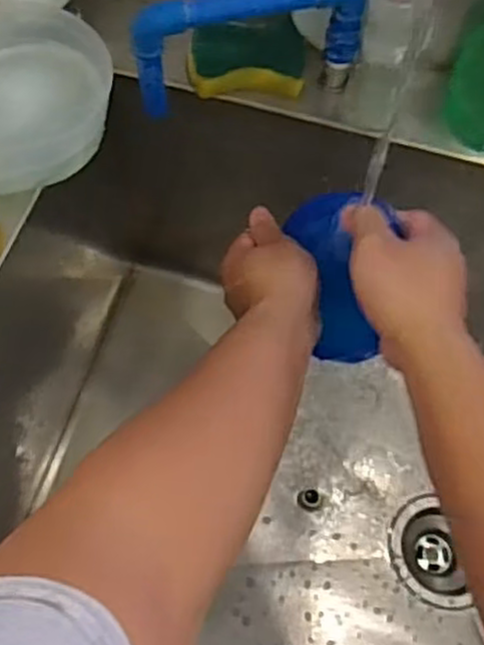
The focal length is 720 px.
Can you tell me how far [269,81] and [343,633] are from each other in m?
0.581

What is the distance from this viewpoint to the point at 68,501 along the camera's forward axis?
0.969ft

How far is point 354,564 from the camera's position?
2.789 feet

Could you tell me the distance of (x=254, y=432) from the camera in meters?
0.380

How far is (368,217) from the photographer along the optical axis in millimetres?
472

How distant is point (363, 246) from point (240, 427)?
14.9 centimetres

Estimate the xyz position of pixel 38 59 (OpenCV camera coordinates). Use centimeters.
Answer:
(-17.5, -22.6, 58.0)

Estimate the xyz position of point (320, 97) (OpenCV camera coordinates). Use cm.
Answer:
(6.8, -20.1, 62.8)

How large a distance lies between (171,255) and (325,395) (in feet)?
0.957

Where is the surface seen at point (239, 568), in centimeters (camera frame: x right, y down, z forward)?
(-0.7, 26.6, 84.0)

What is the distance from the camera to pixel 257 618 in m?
0.828

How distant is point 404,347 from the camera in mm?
434

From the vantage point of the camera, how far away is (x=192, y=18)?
50.7cm

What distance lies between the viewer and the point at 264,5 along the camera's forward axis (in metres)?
0.506

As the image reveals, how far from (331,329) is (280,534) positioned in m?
0.404

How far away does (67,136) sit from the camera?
22.15 inches
